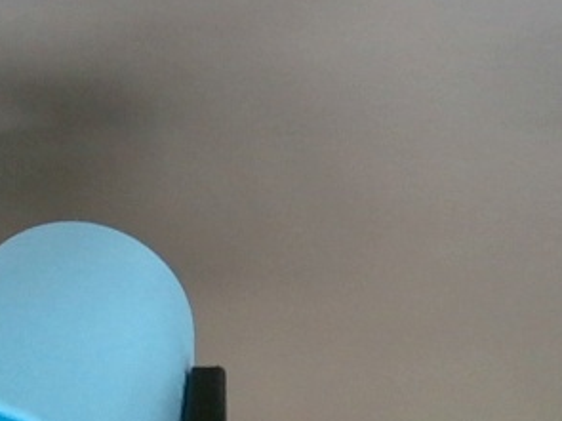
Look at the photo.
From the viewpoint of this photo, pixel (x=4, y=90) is 47 cm away.
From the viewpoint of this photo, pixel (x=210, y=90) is 46 cm away.
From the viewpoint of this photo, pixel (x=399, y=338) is 54 cm away.
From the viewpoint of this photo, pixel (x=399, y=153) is 47 cm away.
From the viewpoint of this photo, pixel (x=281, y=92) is 45 cm away.
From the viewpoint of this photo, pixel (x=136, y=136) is 48 cm away.
